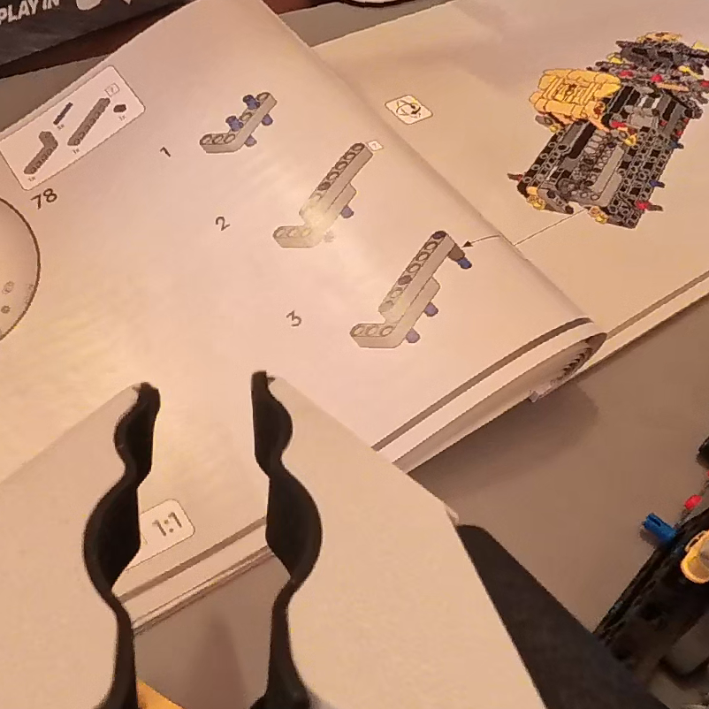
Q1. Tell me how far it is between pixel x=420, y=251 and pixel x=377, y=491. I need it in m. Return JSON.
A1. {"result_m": 0.148}

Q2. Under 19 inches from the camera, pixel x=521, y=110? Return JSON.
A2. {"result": true}

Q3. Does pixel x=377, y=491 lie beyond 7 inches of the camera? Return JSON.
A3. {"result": false}

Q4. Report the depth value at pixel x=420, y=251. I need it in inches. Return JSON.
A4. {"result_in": 9.4}

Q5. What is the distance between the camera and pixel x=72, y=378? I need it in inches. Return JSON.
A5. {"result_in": 8.6}

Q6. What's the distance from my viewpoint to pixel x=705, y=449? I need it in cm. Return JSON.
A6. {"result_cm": 26.0}

